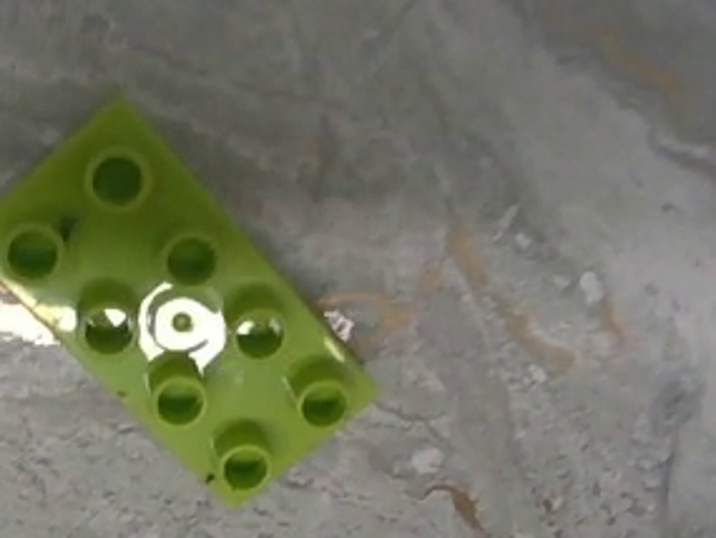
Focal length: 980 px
the depth at the surface at (378, 290)?
=> ~16.5cm
Guess how far the legos near (172, 328) is from the lens.
=> ~14.6cm
From the camera, how far is the surface at (546, 506)?
=> ~18.9cm
Which is nearer to the camera, would you say: the surface at (491, 348) or the surface at (174, 343)?
=> the surface at (174, 343)
Tell me how far it is between the legos near (172, 328) and the surface at (285, 328).
=> ~1.7cm
The surface at (285, 328) — depth?
=> ~14.8cm
